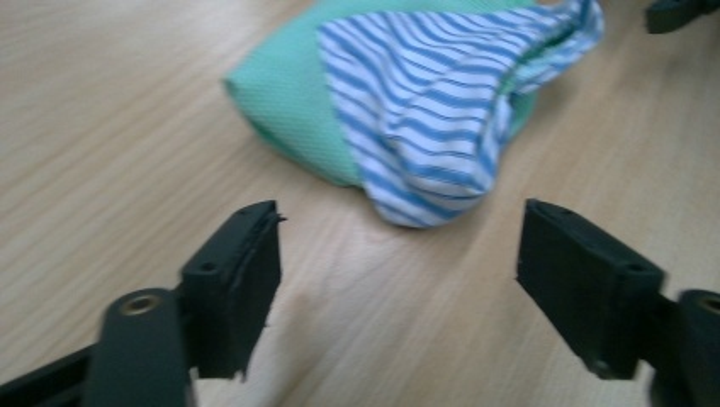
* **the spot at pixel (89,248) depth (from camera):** 13.9cm
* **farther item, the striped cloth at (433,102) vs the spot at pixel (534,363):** The striped cloth at (433,102)
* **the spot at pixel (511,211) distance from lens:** 15.5cm
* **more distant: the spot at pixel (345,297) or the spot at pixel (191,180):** The spot at pixel (191,180)
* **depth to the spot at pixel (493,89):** 14.9cm
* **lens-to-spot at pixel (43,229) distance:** 14.2cm
